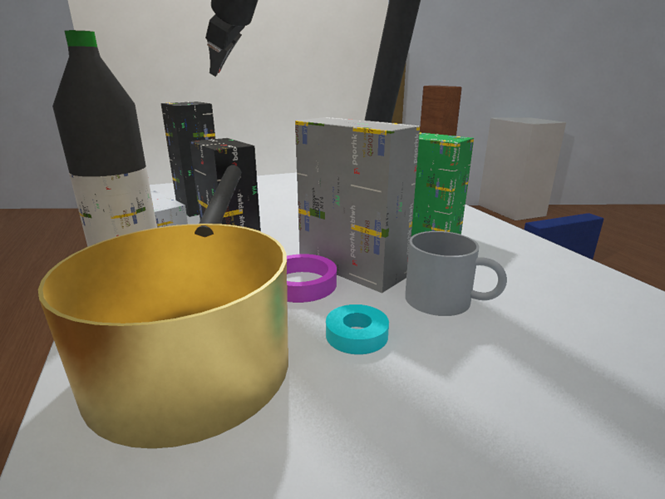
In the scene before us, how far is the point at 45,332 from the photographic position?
1.993 metres

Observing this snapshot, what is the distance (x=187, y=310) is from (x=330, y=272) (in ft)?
0.605

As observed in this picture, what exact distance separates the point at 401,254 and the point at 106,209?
376mm

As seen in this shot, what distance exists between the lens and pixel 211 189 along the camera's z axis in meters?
0.632

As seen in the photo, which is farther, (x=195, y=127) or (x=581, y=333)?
(x=195, y=127)

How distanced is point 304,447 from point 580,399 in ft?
0.817

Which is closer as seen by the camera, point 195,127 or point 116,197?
point 116,197

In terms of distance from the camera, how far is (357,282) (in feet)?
1.881

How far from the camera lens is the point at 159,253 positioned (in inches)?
17.87

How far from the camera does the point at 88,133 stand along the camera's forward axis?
0.472m

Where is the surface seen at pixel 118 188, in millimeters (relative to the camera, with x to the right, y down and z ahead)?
(-260, -74, 505)

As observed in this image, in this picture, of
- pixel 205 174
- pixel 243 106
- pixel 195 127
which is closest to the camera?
pixel 205 174

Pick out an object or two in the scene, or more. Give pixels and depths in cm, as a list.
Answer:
- bottle [101,145]: 48.0 cm
- mug [446,274]: 47.6 cm
- pot [178,357]: 29.3 cm

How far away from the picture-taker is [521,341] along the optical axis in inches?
17.77

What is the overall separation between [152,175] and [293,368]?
0.836 m

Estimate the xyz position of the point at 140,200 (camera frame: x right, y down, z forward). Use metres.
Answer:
(-0.245, -0.062, 0.531)

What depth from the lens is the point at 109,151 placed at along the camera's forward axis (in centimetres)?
48.6

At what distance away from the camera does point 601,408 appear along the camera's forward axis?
0.361 metres
